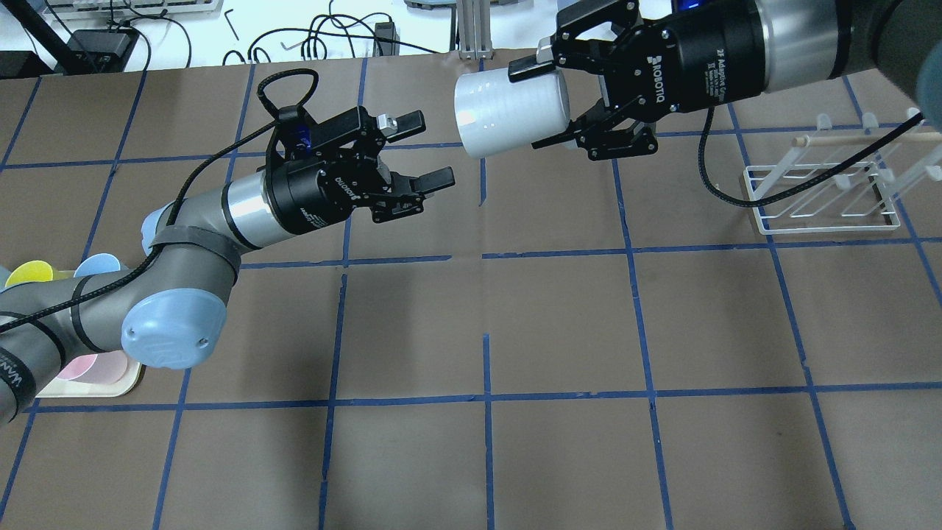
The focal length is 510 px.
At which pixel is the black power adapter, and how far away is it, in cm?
(387, 30), 121.2 cm
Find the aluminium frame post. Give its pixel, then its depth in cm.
(474, 16), 97.4 cm
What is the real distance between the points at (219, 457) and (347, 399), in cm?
20.4
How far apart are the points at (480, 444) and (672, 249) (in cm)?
44.9
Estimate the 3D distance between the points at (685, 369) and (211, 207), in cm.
68.2
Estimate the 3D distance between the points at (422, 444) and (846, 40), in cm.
67.7
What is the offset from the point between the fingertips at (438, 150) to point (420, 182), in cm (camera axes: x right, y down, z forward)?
-2.2, 2.4, 4.7
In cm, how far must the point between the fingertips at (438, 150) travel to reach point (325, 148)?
11.1
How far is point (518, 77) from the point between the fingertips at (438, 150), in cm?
13.2
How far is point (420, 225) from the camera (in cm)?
91.5
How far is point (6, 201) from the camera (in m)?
0.991
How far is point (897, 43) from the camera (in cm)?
30.4
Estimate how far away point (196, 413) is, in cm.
80.0
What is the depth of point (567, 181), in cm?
93.8
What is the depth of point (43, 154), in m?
1.040
